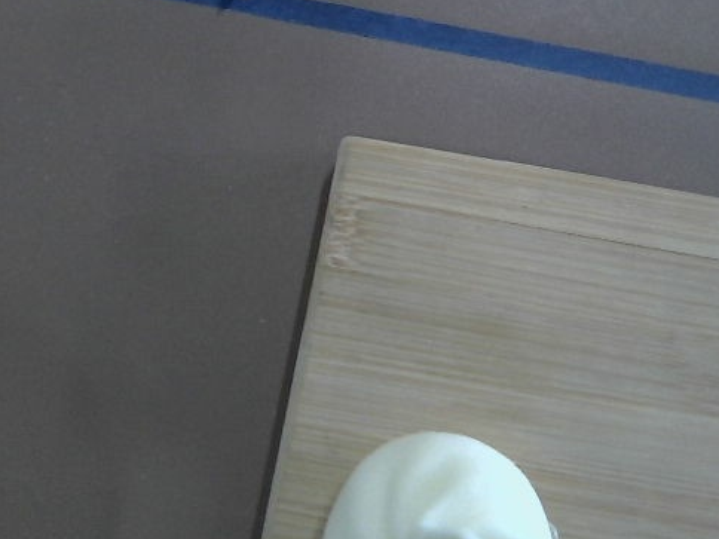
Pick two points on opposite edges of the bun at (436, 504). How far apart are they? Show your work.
Real span ≈ 5.4 cm
Edges: (334, 504), (541, 504)
Span in the image = 541 − 334 = 207 px
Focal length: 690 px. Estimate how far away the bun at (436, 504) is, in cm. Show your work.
Depth = focal length × real span / span in the image = 690 × 5.4 / 207 = 18.0 cm
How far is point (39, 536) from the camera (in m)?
0.200
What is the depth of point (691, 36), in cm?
24.1
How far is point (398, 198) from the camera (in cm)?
20.9
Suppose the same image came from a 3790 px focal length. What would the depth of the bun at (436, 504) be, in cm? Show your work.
Depth = focal length × real span / span in the image = 3790 × 5.4 / 207 = 98.9 cm
